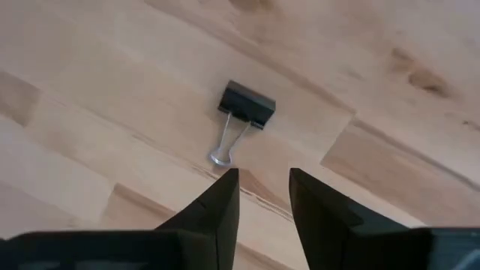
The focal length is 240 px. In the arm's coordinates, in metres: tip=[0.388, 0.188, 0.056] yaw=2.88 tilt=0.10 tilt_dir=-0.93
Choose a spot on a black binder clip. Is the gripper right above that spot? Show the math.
Black binder clip: at (247, 105)
Where the gripper would land: (267, 140)
Error right in the picture ≈ -0.012 m
Error up in the picture ≈ 0.023 m
Picture right, in the arm's axes = (cos(yaw), sin(yaw)) = (cos(2.88), sin(2.88)) = (-0.966, 0.259)
Picture up, in the arm's axes = (-sin(yaw), cos(yaw)) = (-0.259, -0.966)
Move = error right × picture right + error up × picture up = -0.012 × (-0.966, 0.259) + 0.023 × (-0.259, -0.966) = (0.006, -0.025) m
Target = tip + move = (0.388, 0.188) + (0.006, -0.025) = (0.394, 0.163) m
Length of the move = √(0.006² + (-0.025)²) = 0.026 m
Lined up (within 0.02 m)? 0.026 ≥ 0.02, so no
